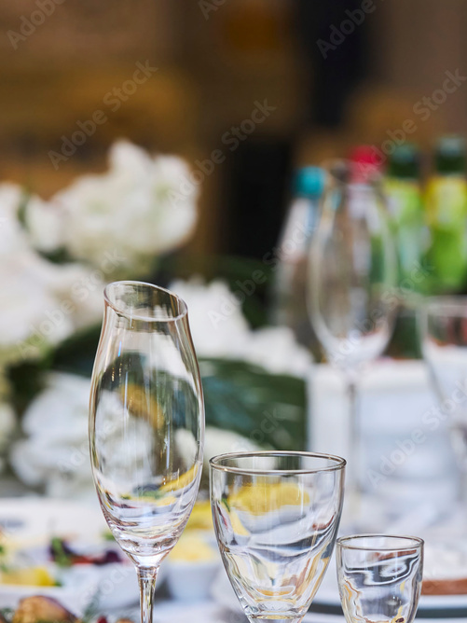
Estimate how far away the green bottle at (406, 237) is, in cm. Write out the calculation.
Endpoints: (404, 143), (407, 358)
True span: about 24.2 cm
Span in pixels = sqrt((407 - 404)^2 + (358 - 143)^2) = 215 px
Focal length: about 2610 px
Depth = focal length * true span / span in pixels = 2610 * 24.2 / 215 = 293.8 cm
